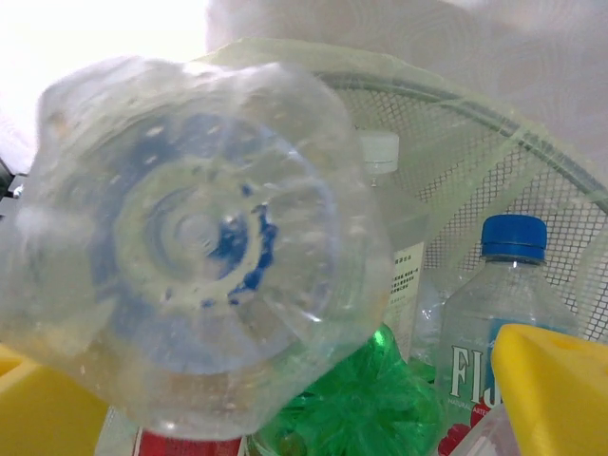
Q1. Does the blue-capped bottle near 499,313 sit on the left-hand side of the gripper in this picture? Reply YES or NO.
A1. NO.

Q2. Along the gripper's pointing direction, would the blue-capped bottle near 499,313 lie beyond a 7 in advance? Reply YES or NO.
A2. NO.

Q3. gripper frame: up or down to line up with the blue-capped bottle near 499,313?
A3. Down.

